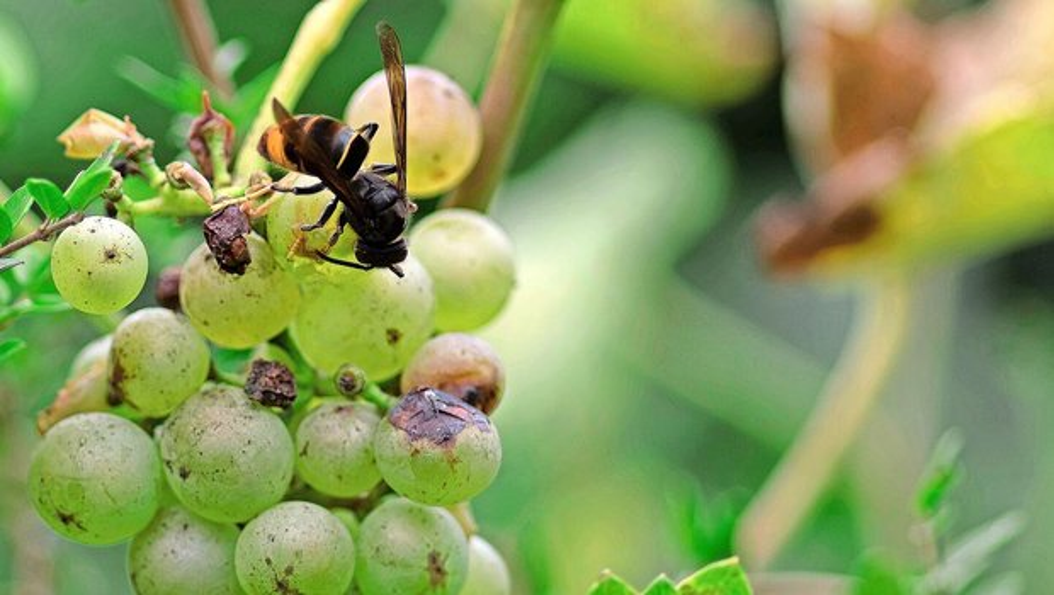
- the dried bud at pixel [101, 135] camera distance: 22.6 cm
- Distance (the wasp on grape at pixel [349, 175], the blurred leaf at pixel [940, 475]): 8.8 cm
- pixel [119, 240] depth: 21.2 cm
- the blurred leaf at pixel [940, 475] distance from lens: 26.8 cm
- the green grape at pixel [364, 318] distance to camera: 22.9 cm
- the wasp on grape at pixel [349, 175] range from camera: 22.0 cm
- point-to-point distance the green grape at pixel [364, 318]–the dried bud at pixel [101, 135]: 3.2 cm
